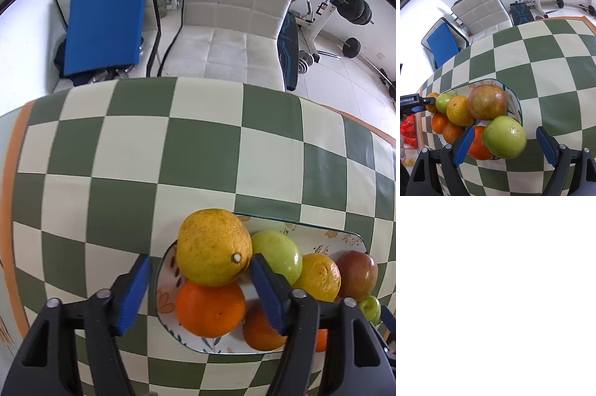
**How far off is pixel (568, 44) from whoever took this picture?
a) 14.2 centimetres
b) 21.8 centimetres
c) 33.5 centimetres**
a

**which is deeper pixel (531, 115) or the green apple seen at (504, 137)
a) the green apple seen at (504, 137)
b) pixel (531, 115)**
b

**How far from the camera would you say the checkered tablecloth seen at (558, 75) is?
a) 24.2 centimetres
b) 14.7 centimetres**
b

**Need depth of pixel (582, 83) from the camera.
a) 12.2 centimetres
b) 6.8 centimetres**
a

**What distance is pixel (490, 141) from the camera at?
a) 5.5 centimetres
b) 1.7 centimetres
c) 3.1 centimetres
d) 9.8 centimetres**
d

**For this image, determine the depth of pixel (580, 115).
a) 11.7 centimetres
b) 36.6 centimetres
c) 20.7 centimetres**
a

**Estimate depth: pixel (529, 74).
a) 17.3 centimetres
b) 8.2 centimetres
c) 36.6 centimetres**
a

